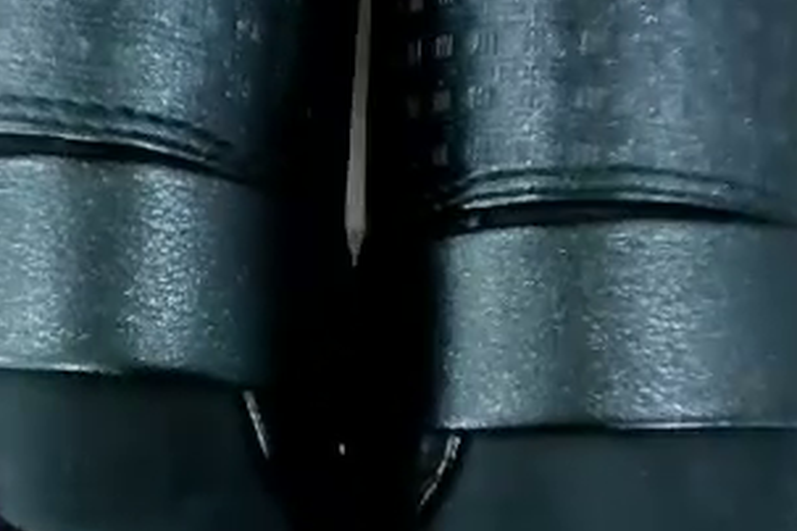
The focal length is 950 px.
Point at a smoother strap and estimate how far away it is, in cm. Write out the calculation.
Location: (46, 266)
Edge pixels: (43, 368), (47, 157)
Size in the image = √((47 − 43)² + (368 − 157)²) = 211 px
Physical size ≈ 2.2 cm
Depth = focal length × physical size / size in the image = 950 × 2.2 / 211 = 9.9 cm
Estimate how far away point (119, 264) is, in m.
0.10
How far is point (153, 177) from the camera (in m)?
0.10
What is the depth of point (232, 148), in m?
0.10
